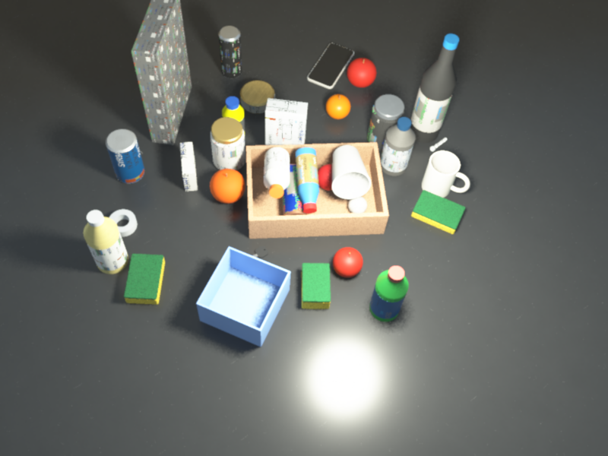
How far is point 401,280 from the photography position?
1292 millimetres

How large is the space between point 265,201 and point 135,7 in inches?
28.85

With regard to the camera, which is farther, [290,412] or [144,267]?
[144,267]

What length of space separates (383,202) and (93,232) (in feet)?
1.989

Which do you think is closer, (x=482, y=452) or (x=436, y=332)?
(x=482, y=452)

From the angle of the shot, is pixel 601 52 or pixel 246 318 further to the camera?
pixel 601 52

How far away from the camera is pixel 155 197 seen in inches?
60.29

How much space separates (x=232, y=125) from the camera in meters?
1.500

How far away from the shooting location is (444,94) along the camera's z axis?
1.506 m

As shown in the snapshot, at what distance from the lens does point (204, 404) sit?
4.234 feet

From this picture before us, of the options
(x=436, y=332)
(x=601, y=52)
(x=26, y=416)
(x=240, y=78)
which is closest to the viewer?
(x=26, y=416)

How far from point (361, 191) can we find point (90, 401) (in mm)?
703

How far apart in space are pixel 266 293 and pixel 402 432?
1.281 ft

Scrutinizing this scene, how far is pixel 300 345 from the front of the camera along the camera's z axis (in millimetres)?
1362

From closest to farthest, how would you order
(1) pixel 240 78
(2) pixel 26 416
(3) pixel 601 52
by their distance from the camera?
(2) pixel 26 416 → (1) pixel 240 78 → (3) pixel 601 52

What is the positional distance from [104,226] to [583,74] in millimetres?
1300

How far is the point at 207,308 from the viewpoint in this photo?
1.309 m

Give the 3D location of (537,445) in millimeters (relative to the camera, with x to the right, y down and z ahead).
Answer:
(445, 414, 1280)

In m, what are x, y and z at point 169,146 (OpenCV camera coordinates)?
(-0.323, -0.195, 1.609)

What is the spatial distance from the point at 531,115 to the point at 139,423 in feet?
3.907

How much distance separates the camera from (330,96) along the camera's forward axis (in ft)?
5.426

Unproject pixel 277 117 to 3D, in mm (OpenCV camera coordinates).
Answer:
(-59, -242, 1475)

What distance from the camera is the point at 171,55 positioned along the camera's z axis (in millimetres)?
1472
